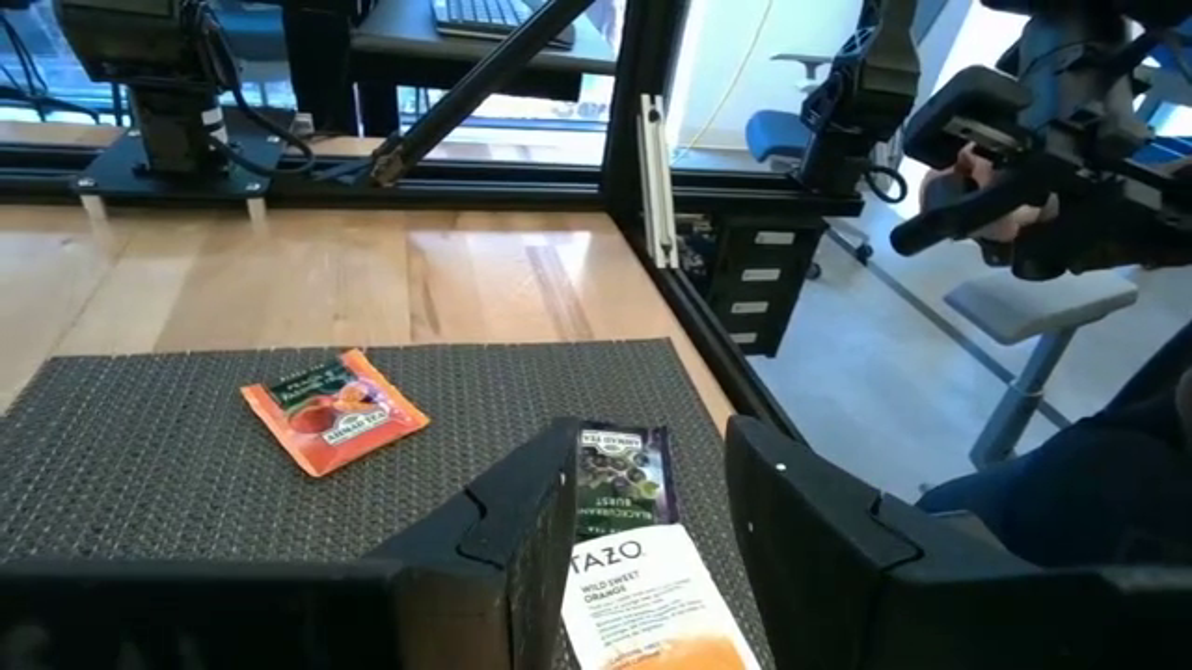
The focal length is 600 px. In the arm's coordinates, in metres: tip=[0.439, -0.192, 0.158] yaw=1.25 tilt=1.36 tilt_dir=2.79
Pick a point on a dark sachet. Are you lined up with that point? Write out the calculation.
Dark sachet: pixel (621, 471)
Going straight down, the gripper lands: below the picture
Error right in the picture ≈ 0.022 m
Error up in the picture ≈ 0.147 m
Picture right, in the arm's axes = (cos(yaw), sin(yaw)) = (cos(1.25), sin(1.25)) = (0.315, 0.949)
Picture up, in the arm's axes = (-sin(yaw), cos(yaw)) = (-0.949, 0.315)
Move = error right × picture right + error up × picture up = 0.022 × (0.315, 0.949) + 0.147 × (-0.949, 0.315) = (-0.133, 0.067) m
New position = tip + move = (0.439, -0.192) + (-0.133, 0.067) = (0.306, -0.125) m
Distance to move = √((-0.133)² + 0.067²) = 0.149 m
Lined up (within 0.02 m)? 0.149 ≥ 0.02, so no
